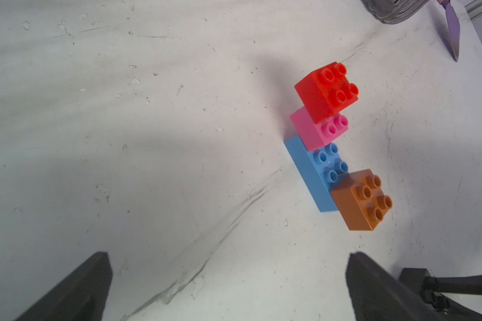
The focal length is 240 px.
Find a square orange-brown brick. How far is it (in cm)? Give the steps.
Pixel: (363, 203)
Endpoints: (340, 213), (382, 190)
Apparent size = sqrt((382 - 340)**2 + (213 - 190)**2) = 48 px
True size ~ 3.6 cm
Distance = focal length * true size / apparent size = 240 * 3.6 / 48 = 18.0 cm
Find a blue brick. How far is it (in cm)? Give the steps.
Pixel: (322, 167)
Endpoints: (303, 179), (341, 159)
Apparent size = sqrt((341 - 303)**2 + (179 - 159)**2) = 43 px
True size ~ 3.6 cm
Distance = focal length * true size / apparent size = 240 * 3.6 / 43 = 20.1 cm
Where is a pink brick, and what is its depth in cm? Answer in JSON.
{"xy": [317, 135], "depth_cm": 17.8}
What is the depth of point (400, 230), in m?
0.238
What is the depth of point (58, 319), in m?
0.067
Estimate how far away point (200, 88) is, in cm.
19.0
